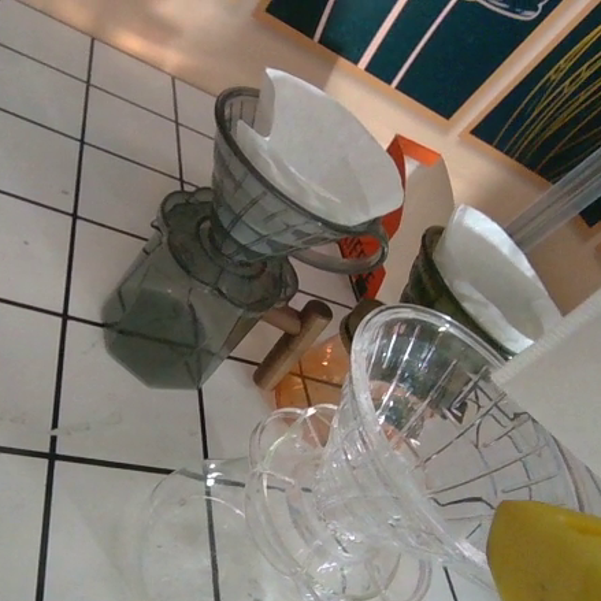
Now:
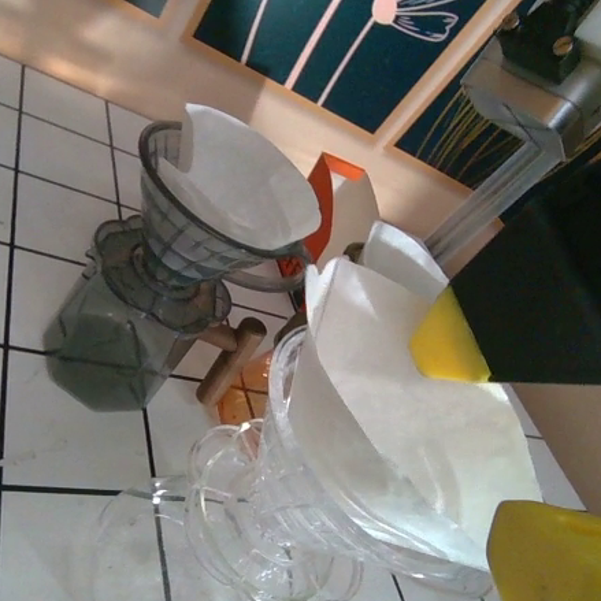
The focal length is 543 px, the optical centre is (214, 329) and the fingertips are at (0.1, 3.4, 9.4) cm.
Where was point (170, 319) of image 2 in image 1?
[235, 296]
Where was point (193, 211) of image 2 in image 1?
[270, 180]
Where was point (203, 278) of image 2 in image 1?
[271, 254]
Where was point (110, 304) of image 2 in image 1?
[171, 279]
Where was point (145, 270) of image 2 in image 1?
[212, 244]
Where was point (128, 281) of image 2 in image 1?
[193, 254]
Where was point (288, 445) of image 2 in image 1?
[367, 431]
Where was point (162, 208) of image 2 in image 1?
[236, 176]
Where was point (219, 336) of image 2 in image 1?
[283, 317]
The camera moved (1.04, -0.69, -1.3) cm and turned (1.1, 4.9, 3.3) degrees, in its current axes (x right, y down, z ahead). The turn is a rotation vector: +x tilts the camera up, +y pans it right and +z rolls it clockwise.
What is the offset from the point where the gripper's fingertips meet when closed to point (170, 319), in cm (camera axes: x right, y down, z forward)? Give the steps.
Match in image 1: (235, 296)
Lens distortion: small
Without the rotation = (235, 296) rotated by (-1.1, -4.9, -3.3) degrees = (187, 307)
Disparity in x = 187 - 170 = 17 px
Pixels from centre = 187 - 214 = -27 px
Depth = (focal length × move right - pixels from centre × move ahead) / disparity = (543 × 1.04 - (-27) × (-1.3)) / 17 = (564.72 - 35.1) / 17 = 529.62 / 17 = 31.2 cm
Right of the camera = (x - centre x) × depth / focal length = (170 - 214) × 31.2 / 543 = -2.5 cm
Down from the camera = (y - centre y) × depth / focal length = (319 - 329) × 31.2 / 543 = -0.6 cm
From the fingertips = (right, down, depth) - fingertips = (-2.5, -0.6, 31.2) - (0.1, 3.4, 9.4) = (-2.6, -4.0, 21.8) cm
Between the fingers? no
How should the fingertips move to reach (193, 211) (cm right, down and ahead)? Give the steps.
Match in image 1: (270, 180)
Lens distortion: small
Without the rotation = (270, 180) rotated by (-1.1, -4.9, -3.3) degrees = (215, 190)
Disparity in x = 215 - 193 = 22 px
Pixels from centre = 215 - 214 = 1 px
Depth = (focal length × move right - pixels from centre × move ahead) / disparity = (543 × 1.04 - 1 × (-1.3)) / 22 = (564.72 - (-1.3)) / 22 = 566.02 / 22 = 25.7 cm
Right of the camera = (x - centre x) × depth / focal length = (193 - 214) × 25.7 / 543 = -1.0 cm
Down from the camera = (y - centre y) × depth / focal length = (211 - 329) × 25.7 / 543 = -5.6 cm
From the fingertips = (right, down, depth) - fingertips = (-1.0, -5.6, 25.7) - (0.1, 3.4, 9.4) = (-1.1, -9.0, 16.3) cm
Between the fingers? no
